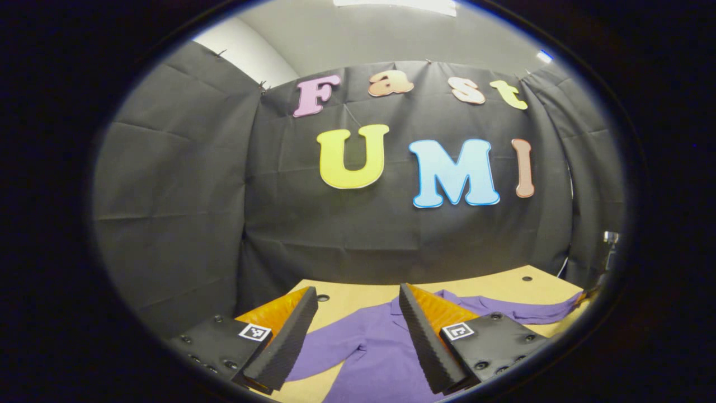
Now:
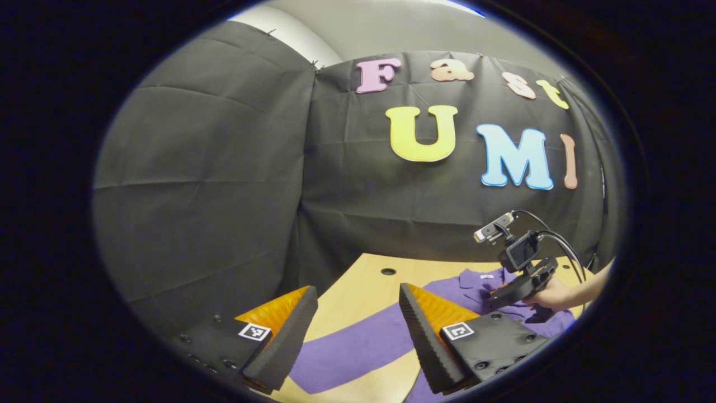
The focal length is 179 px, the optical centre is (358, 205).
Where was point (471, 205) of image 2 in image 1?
[404, 229]
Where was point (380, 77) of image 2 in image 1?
[317, 98]
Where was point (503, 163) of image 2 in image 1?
[438, 181]
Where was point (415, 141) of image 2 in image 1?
[343, 167]
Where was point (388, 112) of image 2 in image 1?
[319, 137]
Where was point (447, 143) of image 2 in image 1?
[376, 167]
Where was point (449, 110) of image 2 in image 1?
[380, 129]
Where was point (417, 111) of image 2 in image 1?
[347, 133]
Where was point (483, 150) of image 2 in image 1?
[415, 170]
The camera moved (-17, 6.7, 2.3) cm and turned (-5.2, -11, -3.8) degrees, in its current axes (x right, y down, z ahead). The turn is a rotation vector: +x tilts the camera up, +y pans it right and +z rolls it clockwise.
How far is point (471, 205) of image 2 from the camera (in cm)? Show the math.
Same point in image 1: (404, 229)
Lens distortion: too large to triangulate
Estimated depth ≈ 67.5 cm
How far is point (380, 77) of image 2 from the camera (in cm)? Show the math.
Same point in image 1: (317, 98)
Lens distortion: too large to triangulate
Estimated depth ≈ 87.0 cm
